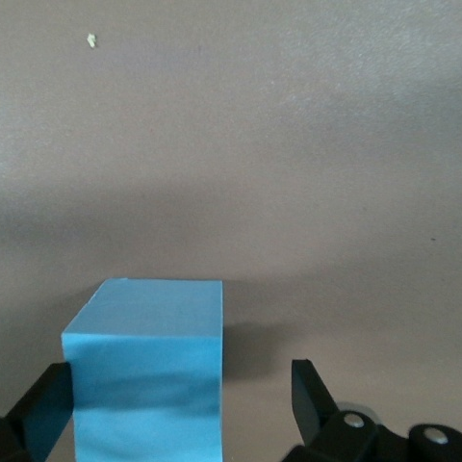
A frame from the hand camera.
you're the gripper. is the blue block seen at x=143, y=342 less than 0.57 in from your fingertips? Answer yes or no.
no
